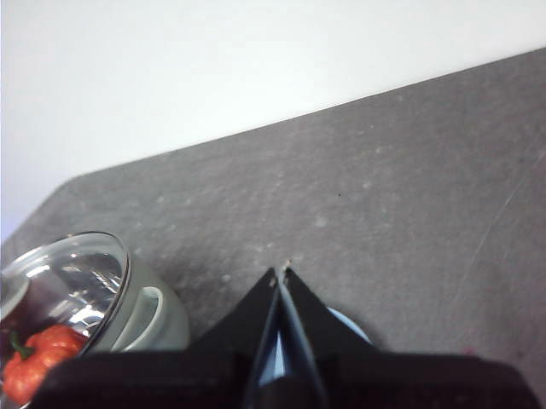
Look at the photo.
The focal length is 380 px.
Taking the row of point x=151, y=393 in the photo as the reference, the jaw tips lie above it.
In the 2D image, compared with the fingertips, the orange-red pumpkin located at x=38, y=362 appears lower.
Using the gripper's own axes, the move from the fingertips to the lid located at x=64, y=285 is 25.3 cm to the left, 18.3 cm down and 27.4 cm forward.
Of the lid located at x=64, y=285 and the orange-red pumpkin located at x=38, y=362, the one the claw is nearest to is the orange-red pumpkin.
